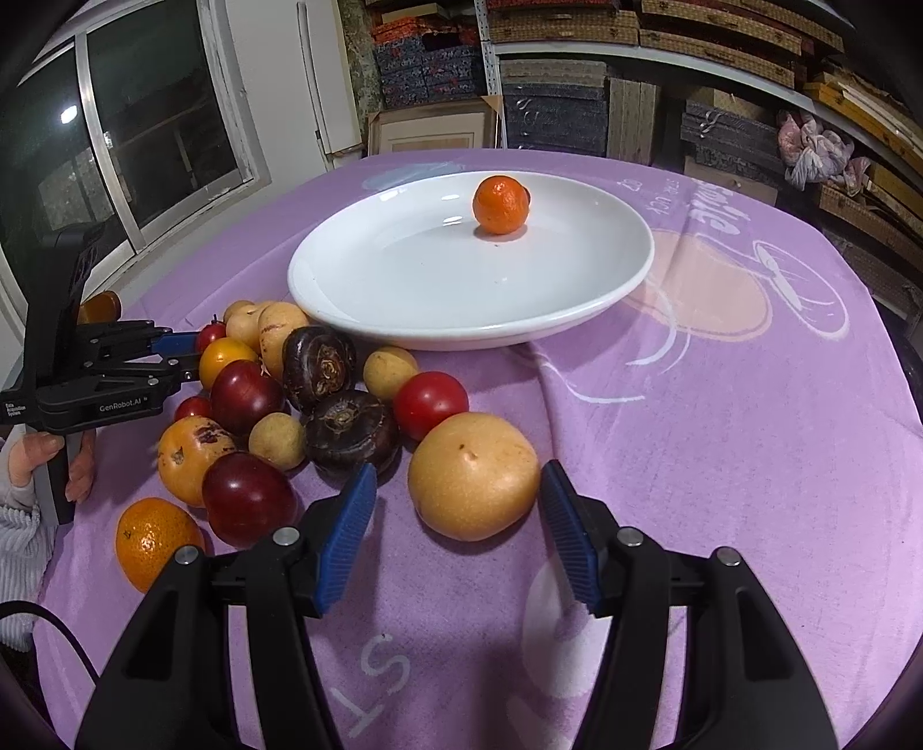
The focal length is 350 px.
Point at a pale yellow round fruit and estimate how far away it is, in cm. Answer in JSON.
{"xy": [472, 475], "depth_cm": 10.9}
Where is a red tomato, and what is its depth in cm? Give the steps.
Location: (427, 399)
Edge pixels: (397, 420), (458, 382)
Span in the image = √((458 - 397)² + (420 - 382)²) = 72 px
Actual span ≈ 3.0 cm
Distance = focal length × actual span / span in the image = 350 × 3.0 / 72 = 14.6 cm
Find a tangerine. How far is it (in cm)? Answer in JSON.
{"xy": [501, 199], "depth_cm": 23.9}
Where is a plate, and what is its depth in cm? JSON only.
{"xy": [402, 266], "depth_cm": 25.5}
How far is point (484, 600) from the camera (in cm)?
10.8
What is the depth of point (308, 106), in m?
1.077
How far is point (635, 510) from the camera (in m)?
0.122
